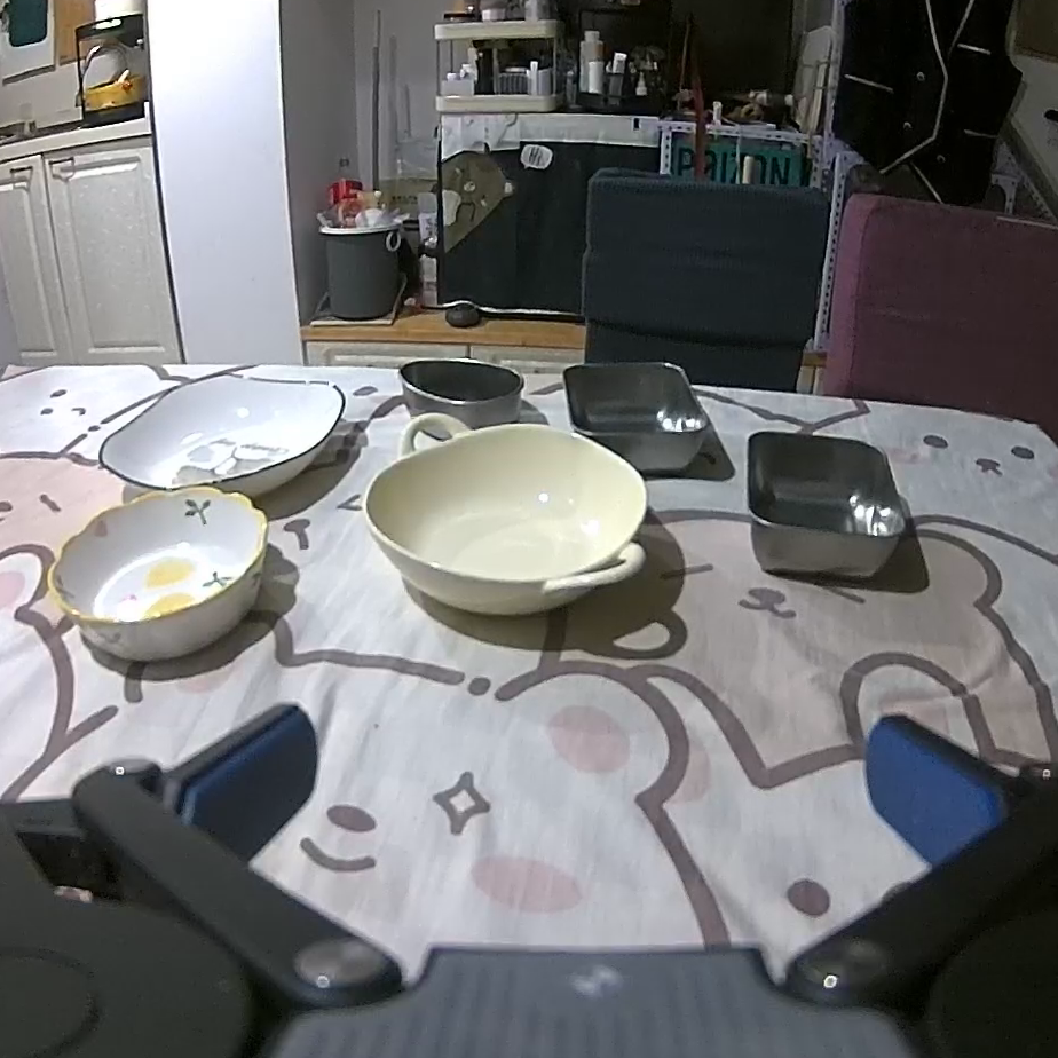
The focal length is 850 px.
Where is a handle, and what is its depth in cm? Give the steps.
Location: (628, 563)
Edges: (559, 592), (645, 554)
Size in the image = √((645 - 559)² + (592 - 554)²) = 94 px
True size ≈ 4.8 cm
Distance from the camera = focal length · true size / size in the image = 850 · 4.8 / 94 = 43.4 cm
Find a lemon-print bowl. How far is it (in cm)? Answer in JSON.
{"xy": [164, 574], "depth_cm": 49.6}
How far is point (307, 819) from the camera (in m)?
0.348
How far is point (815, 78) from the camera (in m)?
1.941
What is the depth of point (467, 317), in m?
2.280
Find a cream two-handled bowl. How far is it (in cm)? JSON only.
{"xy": [520, 516], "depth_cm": 56.6}
